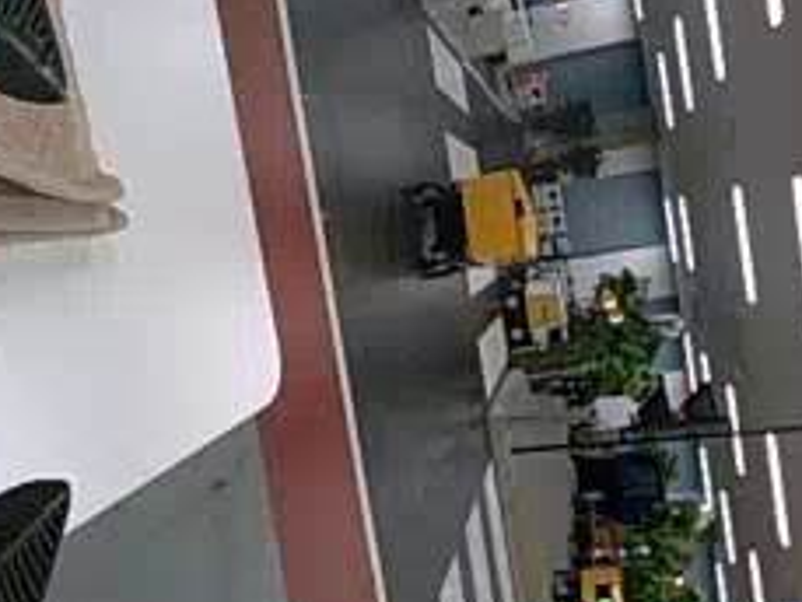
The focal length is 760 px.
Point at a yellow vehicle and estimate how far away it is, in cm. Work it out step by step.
Position in the image: (478, 218)
Edges: (468, 180), (481, 263)
Span in the image = √((481 - 468)² + (263 - 180)²) = 84 px
Actual span ≈ 53.7 cm
Depth = focal length × actual span / span in the image = 760 × 53.7 / 84 = 485.9 cm
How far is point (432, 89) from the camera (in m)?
6.710
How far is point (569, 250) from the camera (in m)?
13.716
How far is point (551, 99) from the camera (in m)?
13.489
